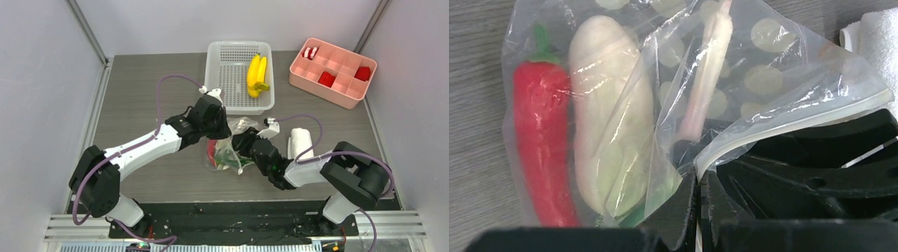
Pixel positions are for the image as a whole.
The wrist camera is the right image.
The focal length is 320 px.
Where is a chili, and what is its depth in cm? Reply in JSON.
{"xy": [542, 144], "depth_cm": 19.7}
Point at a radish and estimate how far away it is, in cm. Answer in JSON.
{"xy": [611, 128], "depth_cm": 20.2}
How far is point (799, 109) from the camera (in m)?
0.177
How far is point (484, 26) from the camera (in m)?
0.201
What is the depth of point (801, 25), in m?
0.303
